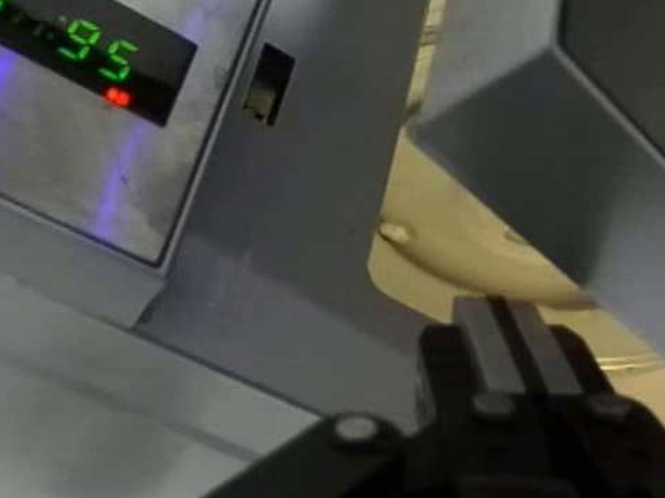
(1) Let me know the depth of point (123, 258). Report lengths in cm. Return JSON.
Solution: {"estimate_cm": 18.1}
(2) Let me know the depth of point (28, 287). Report lengths in cm. Return JSON.
Solution: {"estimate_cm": 19.4}
(3) Let me know the depth of point (476, 458). Report lengths in cm. Return JSON.
Solution: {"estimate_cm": 11.3}
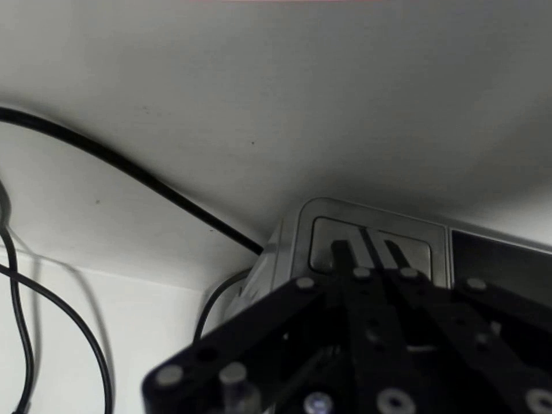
(4) Let me know the depth of the rectangular door button at (416, 253). Report lengths in cm. Return JSON.
Solution: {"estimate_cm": 18.6}
(5) Let me know the depth of point (391, 141). Report lengths in cm. Return JSON.
Solution: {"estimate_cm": 16.6}
(6) Let me know the depth of point (378, 26). Report lengths in cm. Return JSON.
Solution: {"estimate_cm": 11.9}
